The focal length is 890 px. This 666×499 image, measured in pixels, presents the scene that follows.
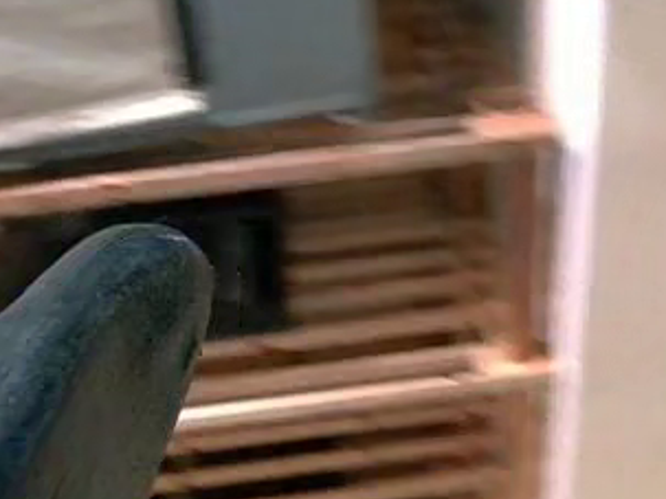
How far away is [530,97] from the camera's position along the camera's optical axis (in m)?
0.56

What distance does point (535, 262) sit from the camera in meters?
0.57

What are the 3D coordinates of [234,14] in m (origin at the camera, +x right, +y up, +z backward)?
(-0.050, 0.121, -0.461)

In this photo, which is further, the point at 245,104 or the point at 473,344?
the point at 473,344

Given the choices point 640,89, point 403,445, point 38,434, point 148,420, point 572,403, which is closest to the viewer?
point 38,434

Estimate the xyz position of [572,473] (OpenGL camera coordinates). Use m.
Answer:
(0.173, -0.161, -0.638)

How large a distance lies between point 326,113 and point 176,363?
16.12 inches

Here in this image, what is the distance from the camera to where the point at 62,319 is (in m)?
0.08

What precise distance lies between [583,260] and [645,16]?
15.4 centimetres

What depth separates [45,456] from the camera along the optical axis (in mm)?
66

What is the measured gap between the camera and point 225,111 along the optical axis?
1.588 feet

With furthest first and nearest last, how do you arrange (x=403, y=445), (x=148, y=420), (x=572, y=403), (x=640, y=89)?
(x=403, y=445)
(x=572, y=403)
(x=640, y=89)
(x=148, y=420)

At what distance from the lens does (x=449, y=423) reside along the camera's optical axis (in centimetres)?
81.2

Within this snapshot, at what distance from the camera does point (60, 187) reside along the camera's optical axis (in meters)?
0.49

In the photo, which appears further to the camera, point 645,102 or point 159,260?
point 645,102

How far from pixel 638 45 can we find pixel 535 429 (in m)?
0.34

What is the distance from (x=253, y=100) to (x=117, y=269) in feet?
1.33

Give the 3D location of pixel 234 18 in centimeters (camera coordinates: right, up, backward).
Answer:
(-5.1, 11.9, -46.2)

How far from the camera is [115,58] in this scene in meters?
0.46

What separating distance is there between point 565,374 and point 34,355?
1.843 feet

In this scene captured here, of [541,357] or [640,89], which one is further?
[541,357]

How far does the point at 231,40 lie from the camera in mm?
467
